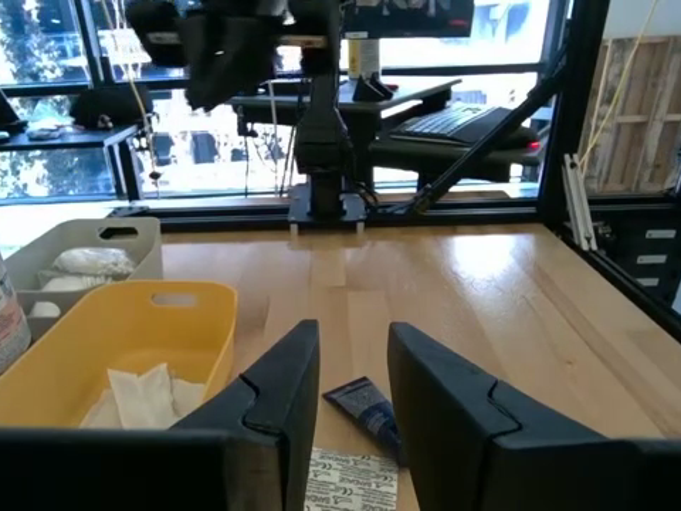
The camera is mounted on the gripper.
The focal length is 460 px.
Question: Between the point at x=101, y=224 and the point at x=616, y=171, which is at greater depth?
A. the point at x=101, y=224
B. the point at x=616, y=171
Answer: B. the point at x=616, y=171

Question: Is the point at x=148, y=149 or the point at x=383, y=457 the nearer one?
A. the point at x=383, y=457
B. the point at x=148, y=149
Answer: A. the point at x=383, y=457

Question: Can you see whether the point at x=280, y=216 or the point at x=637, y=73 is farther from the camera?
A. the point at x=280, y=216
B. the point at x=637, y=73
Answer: B. the point at x=637, y=73

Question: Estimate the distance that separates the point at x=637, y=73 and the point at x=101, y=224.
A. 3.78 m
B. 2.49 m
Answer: A. 3.78 m

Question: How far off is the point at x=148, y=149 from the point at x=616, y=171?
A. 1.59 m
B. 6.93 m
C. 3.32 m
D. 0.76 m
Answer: C. 3.32 m

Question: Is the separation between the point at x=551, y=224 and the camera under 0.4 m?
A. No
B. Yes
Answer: A. No

